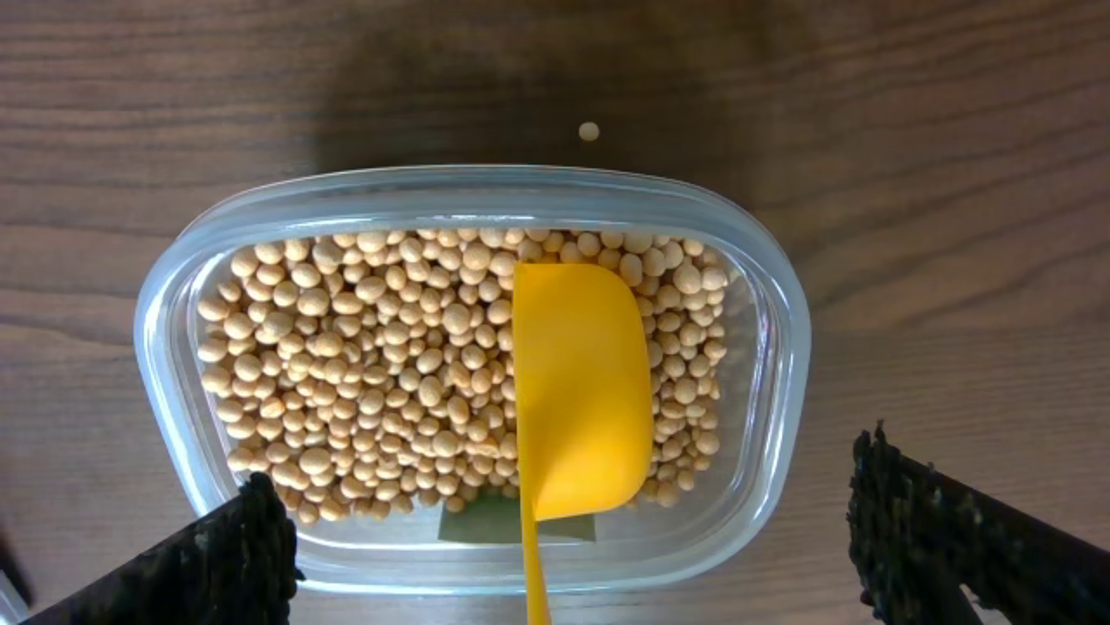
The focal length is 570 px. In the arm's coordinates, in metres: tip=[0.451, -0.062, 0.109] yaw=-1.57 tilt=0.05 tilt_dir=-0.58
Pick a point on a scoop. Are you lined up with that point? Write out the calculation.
Scoop: at (580, 346)
Where the gripper would land: (545, 407)
Gap right in the picture: about 0.009 m
Gap up in the picture: about 0.012 m
Picture right, in the arm's axes = (cos(yaw), sin(yaw)) = (cos(-1.57), sin(-1.57)) = (0.001, -1.000)
Picture up, in the arm's axes = (-sin(yaw), cos(yaw)) = (1.000, 0.001)
Move = gap right * picture right + gap up * picture up = 0.009 * (0.001, -1.000) + 0.012 * (1.000, 0.001) = (0.012, -0.009) m
New position = tip + move = (0.451, -0.062) + (0.012, -0.009) = (0.463, -0.071) m
Distance to move = sqrt(0.012^2 + (-0.009)^2) = 0.015 m
Lined up (within 0.02 m)? 0.015 < 0.02, so yes
